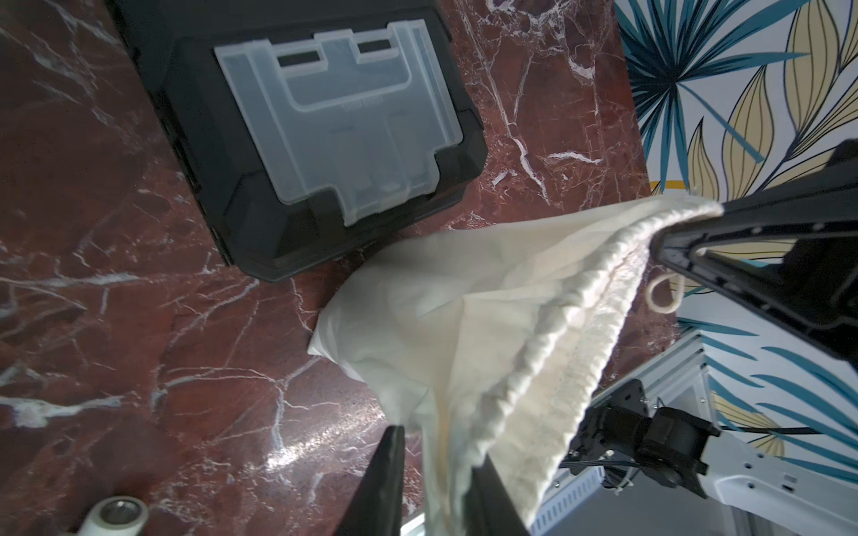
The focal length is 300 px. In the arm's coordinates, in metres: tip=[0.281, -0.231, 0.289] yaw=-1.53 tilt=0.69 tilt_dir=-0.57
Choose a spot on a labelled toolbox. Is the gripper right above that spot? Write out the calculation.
Labelled toolbox: at (317, 110)
Where the gripper would land: (429, 436)
Gap right in the image ≈ -0.029 m
Gap up in the image ≈ 0.141 m
Image right, in the arm's axes = (cos(yaw), sin(yaw)) = (cos(-1.53), sin(-1.53)) = (0.041, -0.999)
Image up, in the arm's axes = (-sin(yaw), cos(yaw)) = (0.999, 0.041)
Move = gap right × image right + gap up × image up = -0.029 × (0.041, -0.999) + 0.141 × (0.999, 0.041) = (0.140, 0.035) m
Target = tip + move = (0.281, -0.231) + (0.140, 0.035) = (0.421, -0.196) m
Length of the move = √(0.140² + 0.035²) = 0.144 m
Lined up (within 0.02 m)? 0.144 ≥ 0.02, so no
